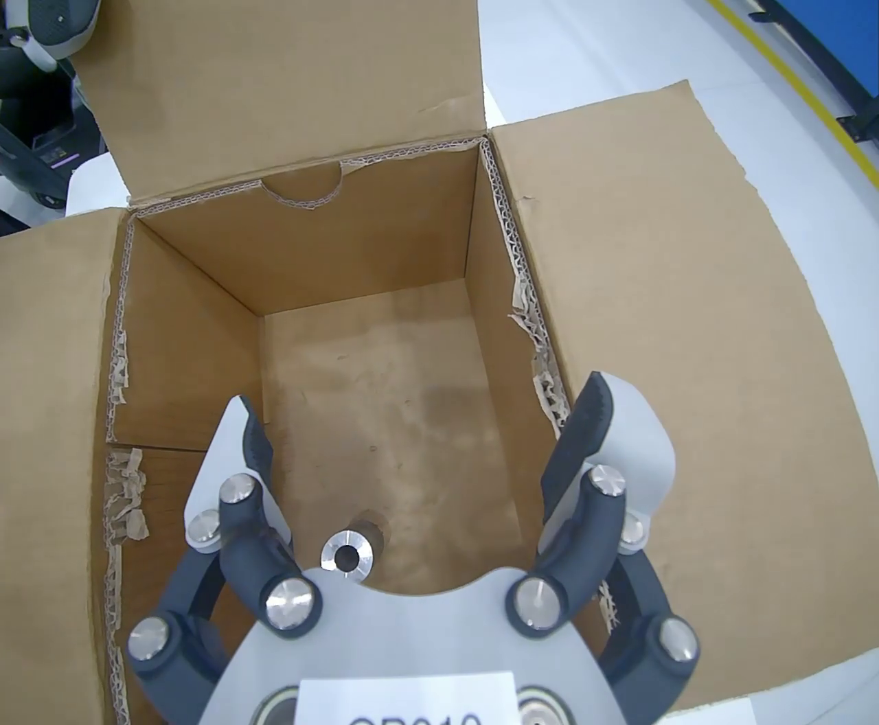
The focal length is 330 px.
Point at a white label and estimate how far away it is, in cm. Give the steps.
Location: (405, 701)
Edge pixels: (298, 697), (517, 697)
Size in pixels = 517 − 298 = 219 px
Real size ≈ 3.4 cm
Distance from the camera = focal length × real size ÷ size in pixels = 330 × 3.4 ÷ 219 = 5.1 cm
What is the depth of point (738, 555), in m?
0.129
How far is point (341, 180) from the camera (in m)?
0.203
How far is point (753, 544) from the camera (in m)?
0.128
